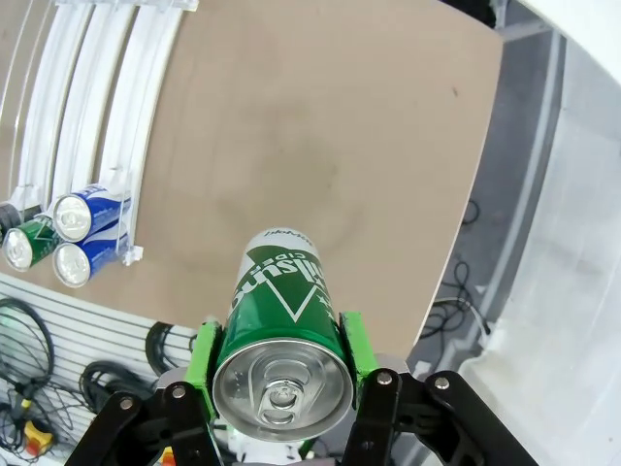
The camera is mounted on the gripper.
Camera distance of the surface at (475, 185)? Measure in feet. ~4.9 feet
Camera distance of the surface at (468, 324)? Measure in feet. ~5.5 feet
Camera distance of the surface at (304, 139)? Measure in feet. ~1.5 feet
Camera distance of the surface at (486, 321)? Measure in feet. ~5.5 feet
